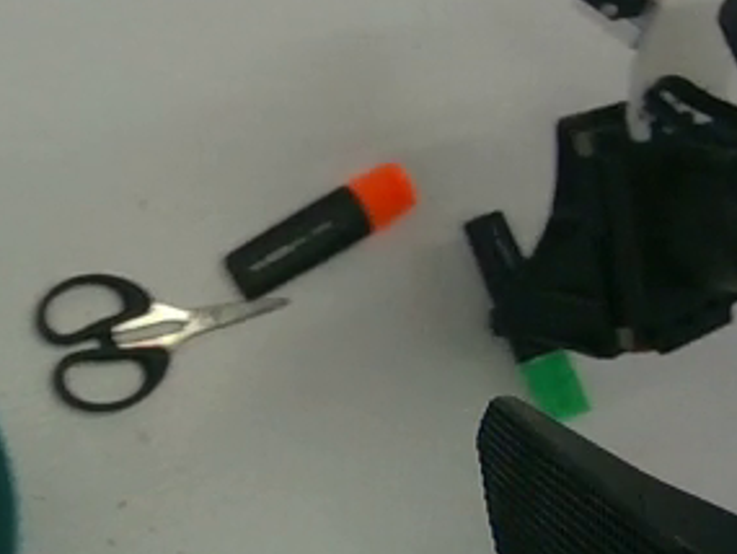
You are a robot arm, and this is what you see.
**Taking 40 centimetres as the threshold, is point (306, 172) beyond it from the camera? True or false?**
true

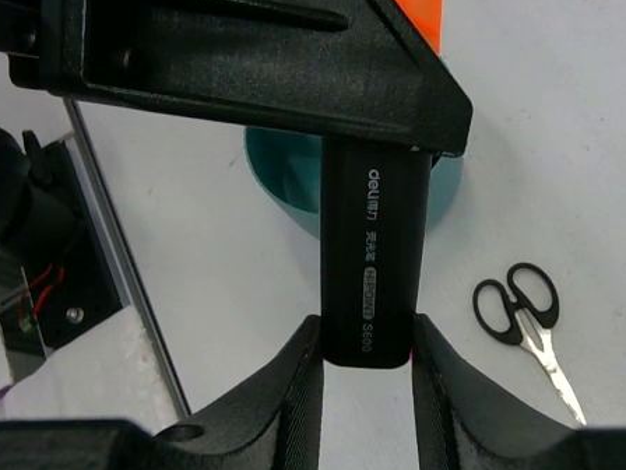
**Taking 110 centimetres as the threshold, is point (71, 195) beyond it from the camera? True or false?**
false

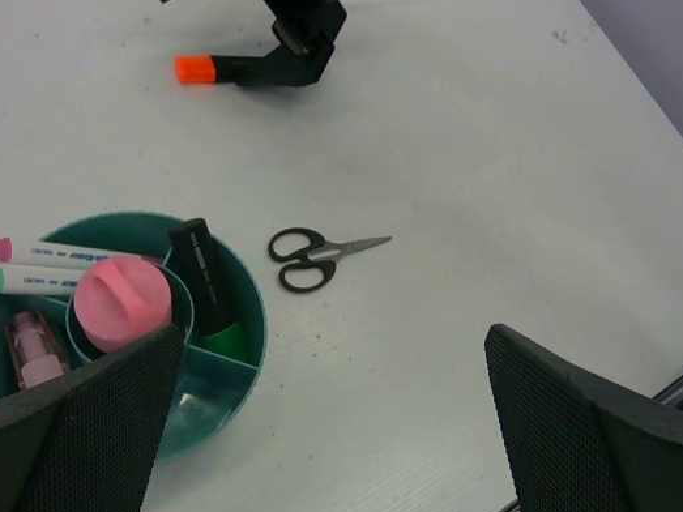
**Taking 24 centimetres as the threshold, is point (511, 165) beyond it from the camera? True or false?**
true

